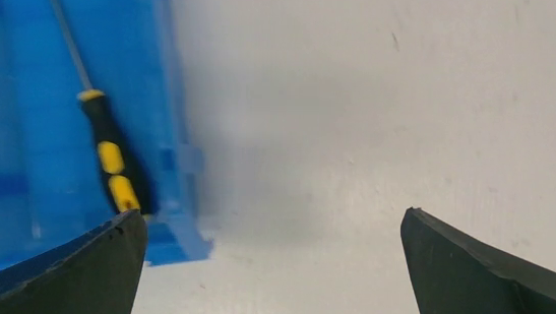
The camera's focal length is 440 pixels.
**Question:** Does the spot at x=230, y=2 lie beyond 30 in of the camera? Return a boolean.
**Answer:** False

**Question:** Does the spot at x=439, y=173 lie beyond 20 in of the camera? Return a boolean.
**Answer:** False

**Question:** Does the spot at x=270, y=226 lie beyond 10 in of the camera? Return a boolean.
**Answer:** True

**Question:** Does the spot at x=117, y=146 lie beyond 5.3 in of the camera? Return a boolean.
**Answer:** True

